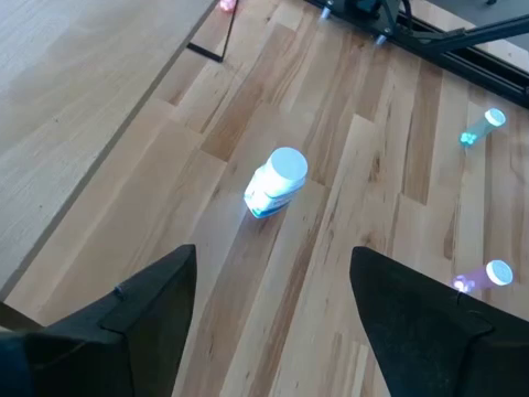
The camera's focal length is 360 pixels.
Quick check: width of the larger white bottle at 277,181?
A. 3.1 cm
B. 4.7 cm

B. 4.7 cm

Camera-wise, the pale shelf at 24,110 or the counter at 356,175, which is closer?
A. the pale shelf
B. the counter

A. the pale shelf

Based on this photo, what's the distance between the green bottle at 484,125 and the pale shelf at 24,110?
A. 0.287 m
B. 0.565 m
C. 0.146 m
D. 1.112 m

B. 0.565 m

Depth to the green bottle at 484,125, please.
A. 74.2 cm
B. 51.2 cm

B. 51.2 cm

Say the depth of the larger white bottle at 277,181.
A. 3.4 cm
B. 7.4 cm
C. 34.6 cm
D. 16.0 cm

C. 34.6 cm

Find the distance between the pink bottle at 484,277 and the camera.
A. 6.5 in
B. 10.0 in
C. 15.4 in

C. 15.4 in

